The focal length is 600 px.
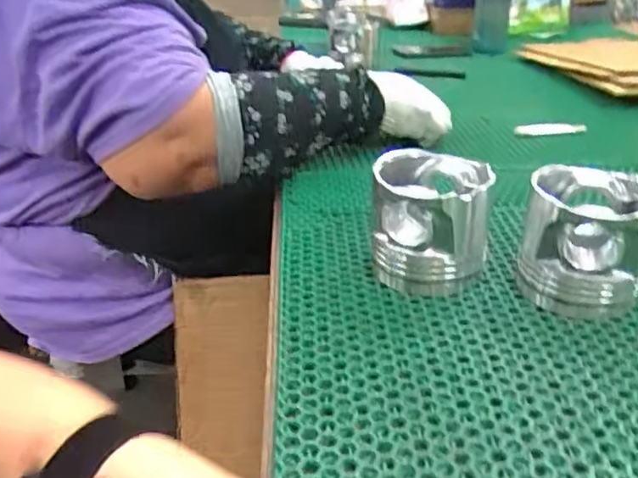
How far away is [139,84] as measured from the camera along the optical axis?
58.0 cm

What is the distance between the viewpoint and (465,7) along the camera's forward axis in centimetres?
143.9

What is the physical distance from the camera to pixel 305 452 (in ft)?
1.104

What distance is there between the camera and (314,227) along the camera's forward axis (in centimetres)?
57.8

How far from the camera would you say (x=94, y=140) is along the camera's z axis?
0.635m

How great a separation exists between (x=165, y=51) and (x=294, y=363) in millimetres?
353

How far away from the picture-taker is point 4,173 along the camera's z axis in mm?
705

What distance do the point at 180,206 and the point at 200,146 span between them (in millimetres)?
254

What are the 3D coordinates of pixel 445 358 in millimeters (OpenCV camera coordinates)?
(86, 81, 405)

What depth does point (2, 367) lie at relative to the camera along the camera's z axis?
0.280 meters

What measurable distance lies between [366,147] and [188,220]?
272 mm

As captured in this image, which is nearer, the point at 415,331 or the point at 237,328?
the point at 415,331

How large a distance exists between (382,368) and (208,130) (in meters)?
0.281

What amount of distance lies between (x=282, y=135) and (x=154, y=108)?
131 millimetres

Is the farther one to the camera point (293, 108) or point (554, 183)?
point (293, 108)

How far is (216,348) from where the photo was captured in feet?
2.655

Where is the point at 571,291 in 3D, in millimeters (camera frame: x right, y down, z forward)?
(186, 39, 434)

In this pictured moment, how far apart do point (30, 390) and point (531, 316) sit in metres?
0.331

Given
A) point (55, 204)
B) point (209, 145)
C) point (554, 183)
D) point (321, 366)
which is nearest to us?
point (321, 366)

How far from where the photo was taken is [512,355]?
0.404 metres

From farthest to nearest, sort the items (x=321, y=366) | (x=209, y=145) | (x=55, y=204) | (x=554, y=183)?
(x=55, y=204) → (x=209, y=145) → (x=554, y=183) → (x=321, y=366)

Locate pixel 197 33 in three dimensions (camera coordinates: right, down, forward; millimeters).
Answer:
(-128, -218, 649)

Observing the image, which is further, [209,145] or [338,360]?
[209,145]
